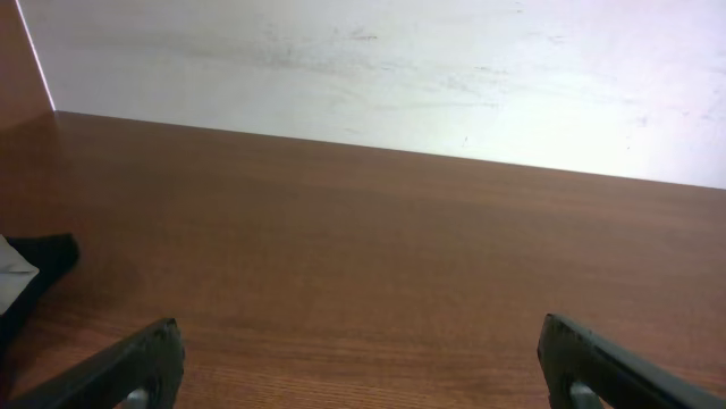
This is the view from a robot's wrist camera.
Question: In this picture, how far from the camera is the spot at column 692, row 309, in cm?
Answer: 36.3 cm

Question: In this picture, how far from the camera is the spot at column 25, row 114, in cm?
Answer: 58.0 cm

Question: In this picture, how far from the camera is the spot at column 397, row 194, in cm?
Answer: 49.8 cm

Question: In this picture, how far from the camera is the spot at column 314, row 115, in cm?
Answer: 60.6 cm

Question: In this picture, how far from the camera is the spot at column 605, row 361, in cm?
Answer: 7.1 cm

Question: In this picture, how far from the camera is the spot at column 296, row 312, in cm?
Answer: 31.2 cm

